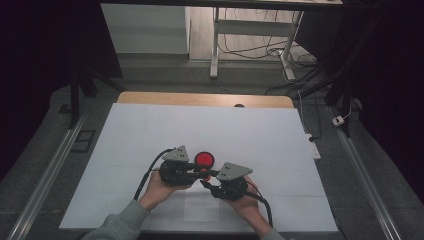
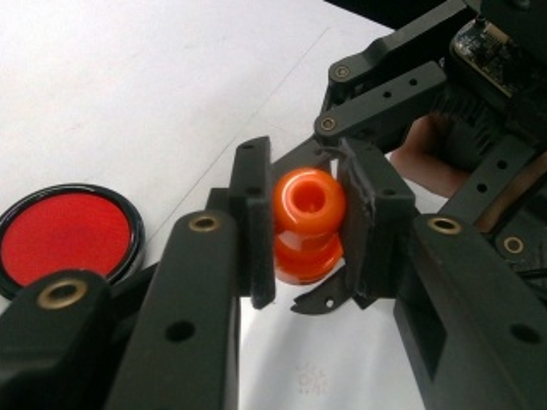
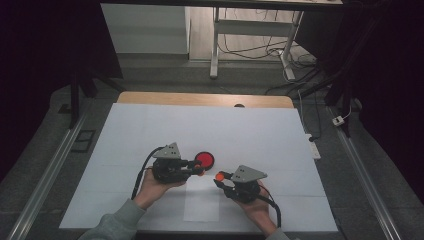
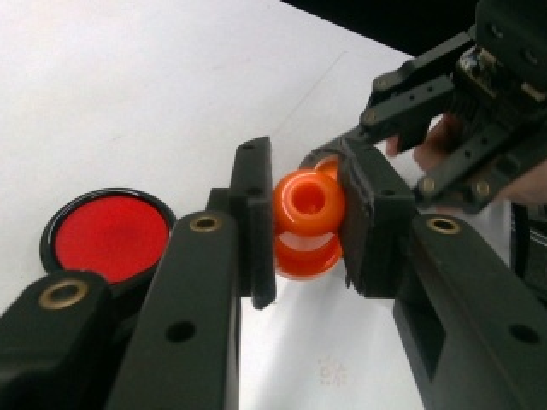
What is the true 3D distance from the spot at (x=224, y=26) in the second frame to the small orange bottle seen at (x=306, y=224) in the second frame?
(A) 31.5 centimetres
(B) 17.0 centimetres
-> A
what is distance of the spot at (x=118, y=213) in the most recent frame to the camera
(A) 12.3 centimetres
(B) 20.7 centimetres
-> B
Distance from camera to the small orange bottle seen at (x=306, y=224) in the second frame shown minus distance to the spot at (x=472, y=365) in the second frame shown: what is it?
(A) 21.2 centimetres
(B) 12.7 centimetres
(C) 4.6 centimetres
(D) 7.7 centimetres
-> C
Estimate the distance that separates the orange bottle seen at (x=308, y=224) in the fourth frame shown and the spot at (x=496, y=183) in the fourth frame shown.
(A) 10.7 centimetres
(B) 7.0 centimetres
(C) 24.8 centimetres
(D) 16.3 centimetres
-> A
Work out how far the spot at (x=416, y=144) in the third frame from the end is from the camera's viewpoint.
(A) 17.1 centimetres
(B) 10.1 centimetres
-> A
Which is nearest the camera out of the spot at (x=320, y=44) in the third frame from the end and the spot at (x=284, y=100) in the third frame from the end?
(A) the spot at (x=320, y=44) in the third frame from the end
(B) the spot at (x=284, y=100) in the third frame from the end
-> B
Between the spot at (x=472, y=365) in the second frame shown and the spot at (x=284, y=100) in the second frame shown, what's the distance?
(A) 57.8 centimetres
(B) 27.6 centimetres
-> B
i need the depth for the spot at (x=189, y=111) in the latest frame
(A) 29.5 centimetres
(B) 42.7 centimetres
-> A
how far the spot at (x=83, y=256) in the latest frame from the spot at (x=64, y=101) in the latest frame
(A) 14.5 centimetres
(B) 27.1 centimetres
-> A
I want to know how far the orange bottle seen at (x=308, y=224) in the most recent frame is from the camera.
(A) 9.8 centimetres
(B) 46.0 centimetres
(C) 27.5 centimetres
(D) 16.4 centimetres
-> A
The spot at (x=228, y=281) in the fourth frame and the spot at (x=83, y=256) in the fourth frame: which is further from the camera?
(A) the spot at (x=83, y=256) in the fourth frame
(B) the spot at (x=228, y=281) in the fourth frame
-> A
